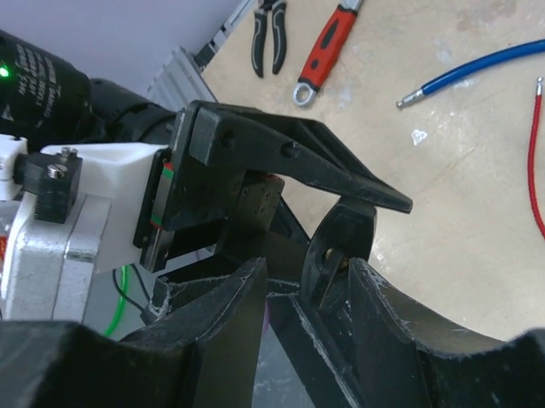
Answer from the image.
What's the depth to the red handle, in m?
Answer: Approx. 0.480 m.
what sideways move puts the gripper in line with the red handle, in m?
Answer: Right: 0.022 m.
